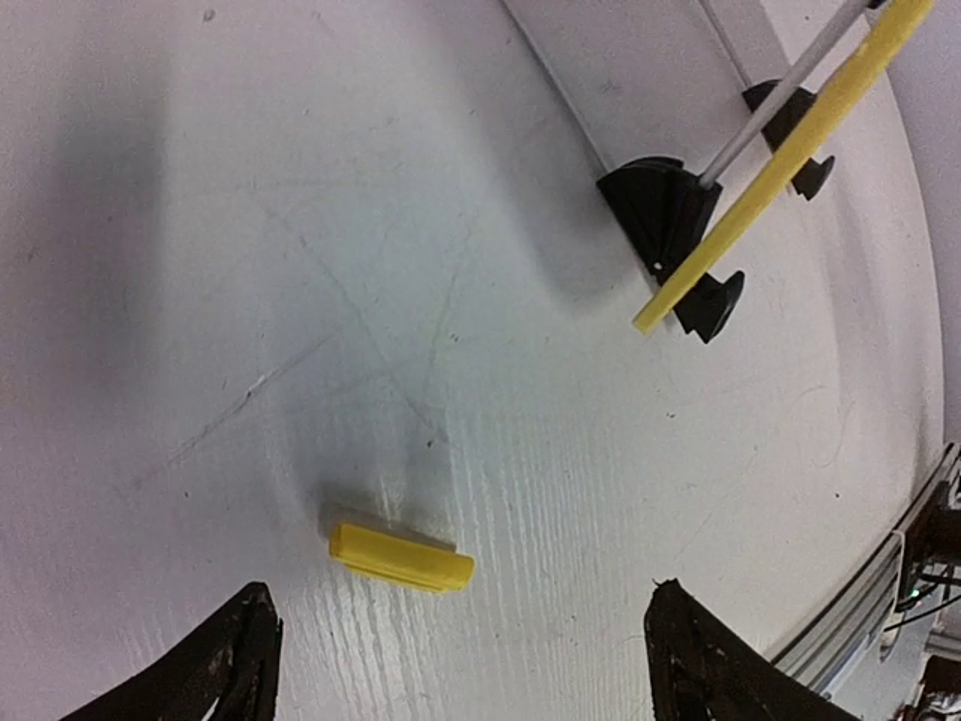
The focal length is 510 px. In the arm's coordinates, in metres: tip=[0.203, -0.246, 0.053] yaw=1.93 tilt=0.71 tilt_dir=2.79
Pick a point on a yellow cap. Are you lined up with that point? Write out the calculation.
Yellow cap: pixel (376, 555)
Where the gripper would land, going straight down: (388, 548)
Gap right in the image ~ -0.004 m
Gap up in the image ~ -0.002 m
Image right, in the arm's axes = (cos(yaw), sin(yaw)) = (cos(1.93), sin(1.93)) = (-0.352, 0.936)
Image up, in the arm's axes = (-sin(yaw), cos(yaw)) = (-0.936, -0.352)
Move = gap right * image right + gap up * image up = -0.004 * (-0.352, 0.936) + (-0.002) * (-0.936, -0.352) = (0.003, -0.003) m
New position = tip + move = (0.203, -0.246) + (0.003, -0.003) = (0.206, -0.249) m
Distance to move = sqrt(0.003**2 + (-0.003)**2) = 0.004 m
Lined up (within 0.02 m)? 0.004 < 0.02, so yes
